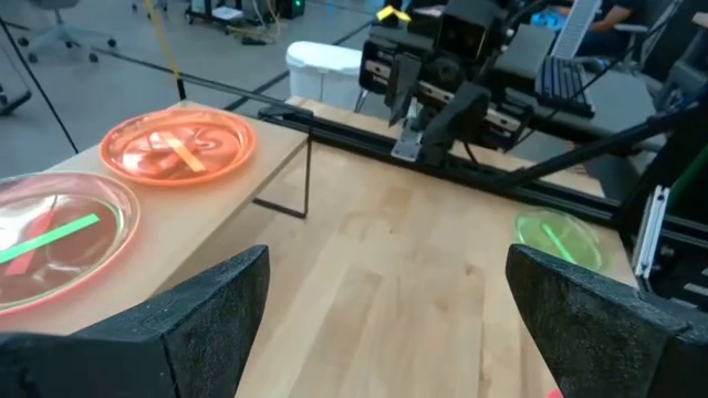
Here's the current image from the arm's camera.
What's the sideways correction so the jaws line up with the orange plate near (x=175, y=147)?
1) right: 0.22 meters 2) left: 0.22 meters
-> 2
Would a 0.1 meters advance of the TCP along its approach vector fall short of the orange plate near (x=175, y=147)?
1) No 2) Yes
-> 2
